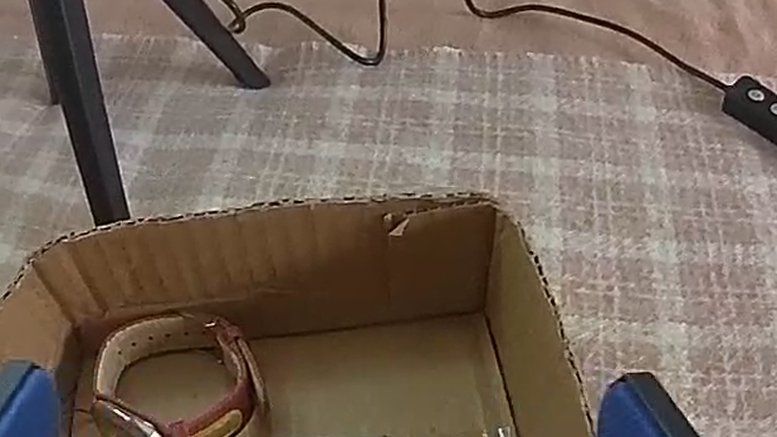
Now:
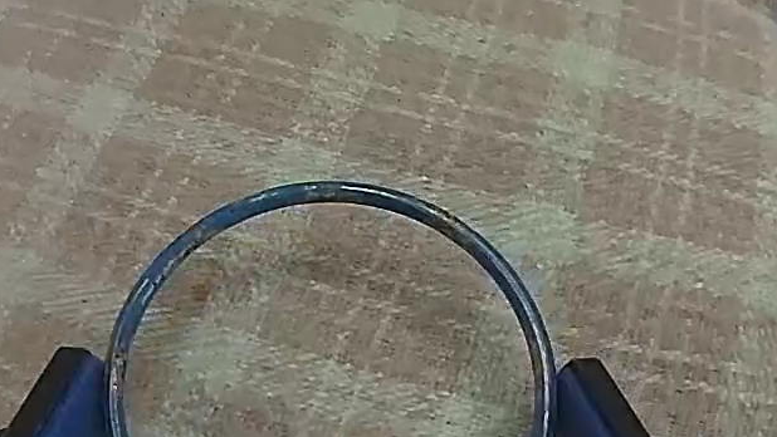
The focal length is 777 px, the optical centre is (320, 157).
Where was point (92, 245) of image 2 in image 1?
out of view
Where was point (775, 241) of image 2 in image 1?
hidden
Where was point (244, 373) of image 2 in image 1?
out of view
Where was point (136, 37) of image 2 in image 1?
out of view
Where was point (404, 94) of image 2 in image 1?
out of view
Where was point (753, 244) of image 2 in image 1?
out of view
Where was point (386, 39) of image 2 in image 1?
out of view
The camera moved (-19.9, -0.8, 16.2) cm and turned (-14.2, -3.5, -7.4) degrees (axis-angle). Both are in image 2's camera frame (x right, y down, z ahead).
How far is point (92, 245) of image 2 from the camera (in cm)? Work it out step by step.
Same point in image 1: out of view, so can't triangulate
Depth ≈ 14.7 cm
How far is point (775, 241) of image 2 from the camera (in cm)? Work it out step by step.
Same point in image 1: hidden, so can't triangulate
Depth ≈ 13.4 cm
